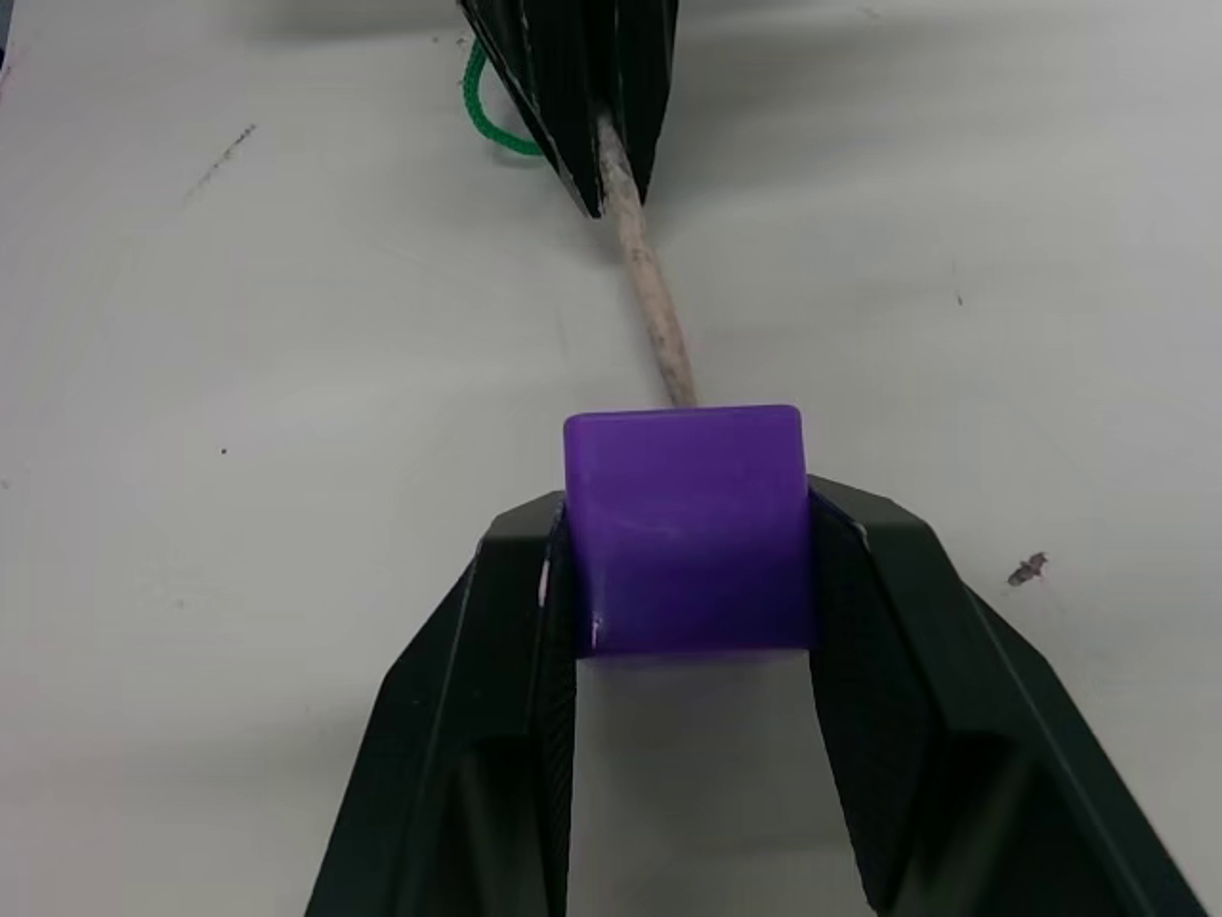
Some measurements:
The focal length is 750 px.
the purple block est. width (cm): 2.6
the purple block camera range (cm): 8.3
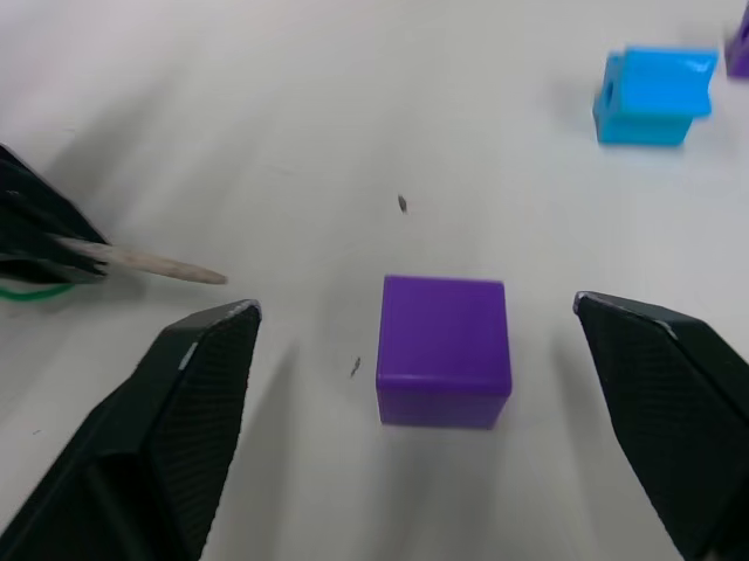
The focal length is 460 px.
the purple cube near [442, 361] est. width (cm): 2.7
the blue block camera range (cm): 15.5
